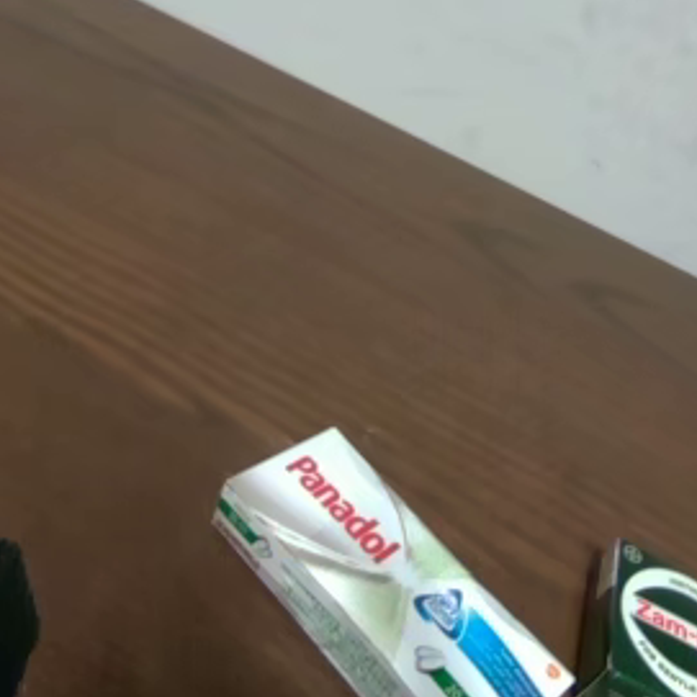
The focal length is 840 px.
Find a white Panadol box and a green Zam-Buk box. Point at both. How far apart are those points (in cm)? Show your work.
White Panadol box: at (456, 677), depth ≈ 24.5 cm
Green Zam-Buk box: at (672, 682), depth ≈ 27.9 cm
Difference in the image plane ≈ 7.7 cm
Depth difference = 27.9 - 24.5 = 3.4 cm
Distance = √(difference in the image plane² + depth difference²) = √(7.7² + 3.4²) = 8.4 cm
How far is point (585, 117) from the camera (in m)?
0.574
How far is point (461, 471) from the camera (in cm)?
35.9
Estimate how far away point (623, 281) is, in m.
0.559
